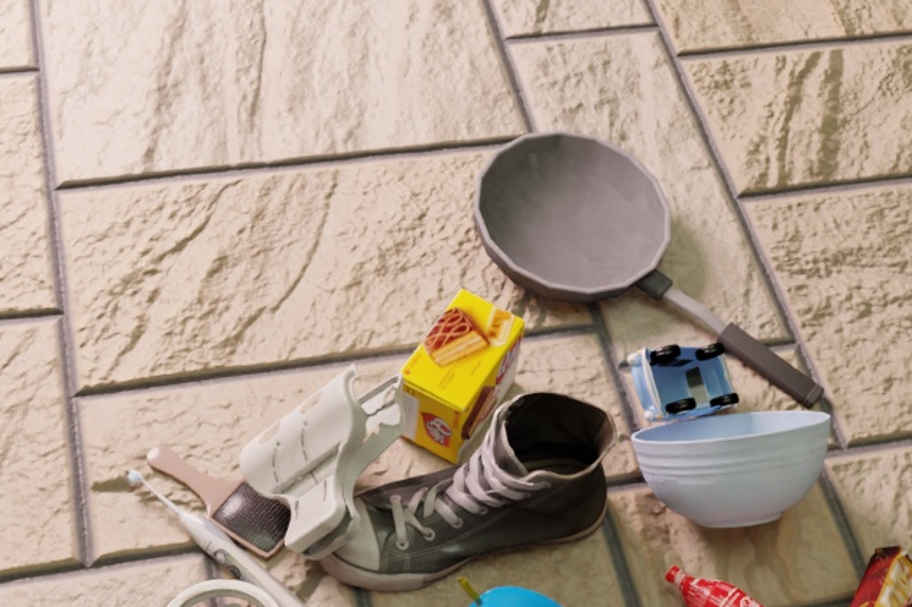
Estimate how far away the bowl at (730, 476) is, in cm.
102.2
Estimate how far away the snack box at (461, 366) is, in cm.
106.3
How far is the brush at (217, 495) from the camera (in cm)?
102.9
